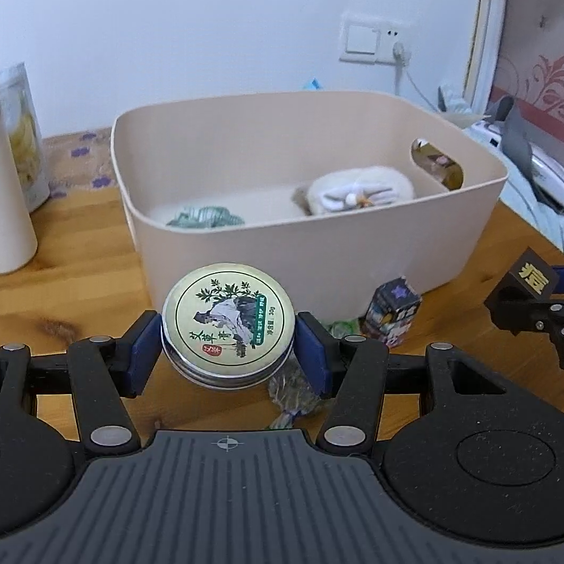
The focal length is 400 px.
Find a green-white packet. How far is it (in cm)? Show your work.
Location: (206, 216)
Endpoints: (174, 217), (240, 217)
Size in pixels = 240 − 174 = 66 px
Physical size ≈ 5.9 cm
Depth = focal length × physical size ÷ size in pixels = 400 × 5.9 ÷ 66 = 35.8 cm
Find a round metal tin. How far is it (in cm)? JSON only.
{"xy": [227, 322], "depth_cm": 14.0}
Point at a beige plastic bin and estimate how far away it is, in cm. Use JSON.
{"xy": [299, 261], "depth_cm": 21.1}
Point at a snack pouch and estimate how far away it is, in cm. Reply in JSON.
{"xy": [26, 144], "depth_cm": 38.5}
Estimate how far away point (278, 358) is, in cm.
13.0
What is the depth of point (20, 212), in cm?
31.7
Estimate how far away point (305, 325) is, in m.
0.132
